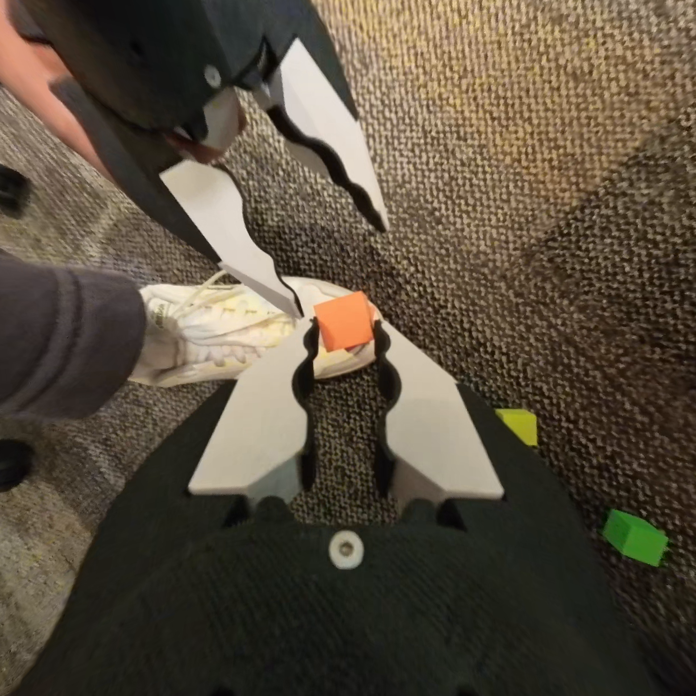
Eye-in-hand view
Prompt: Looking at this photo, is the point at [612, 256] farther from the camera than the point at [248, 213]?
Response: No.

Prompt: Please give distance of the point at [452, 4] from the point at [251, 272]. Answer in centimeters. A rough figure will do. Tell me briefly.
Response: Around 35 centimetres, point to point.

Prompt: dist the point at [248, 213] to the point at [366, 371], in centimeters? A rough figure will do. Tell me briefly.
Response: About 22 centimetres, straight-line.

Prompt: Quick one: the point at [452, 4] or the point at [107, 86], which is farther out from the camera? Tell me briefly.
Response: My answer is the point at [452, 4].

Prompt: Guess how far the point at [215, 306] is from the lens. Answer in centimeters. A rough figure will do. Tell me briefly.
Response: The depth is 25 centimetres.

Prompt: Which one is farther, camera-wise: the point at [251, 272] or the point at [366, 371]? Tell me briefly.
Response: Farther: the point at [366, 371]

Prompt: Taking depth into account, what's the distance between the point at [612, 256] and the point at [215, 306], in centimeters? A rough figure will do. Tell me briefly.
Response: About 35 centimetres.

